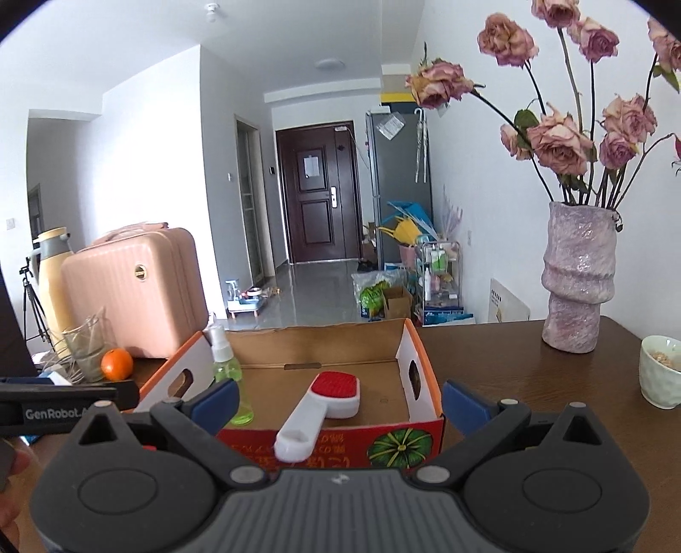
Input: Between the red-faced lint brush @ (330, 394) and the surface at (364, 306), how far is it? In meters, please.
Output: About 2.295 m
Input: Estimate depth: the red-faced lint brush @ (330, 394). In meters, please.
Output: About 0.304 m
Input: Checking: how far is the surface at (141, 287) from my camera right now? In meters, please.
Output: About 0.467 m
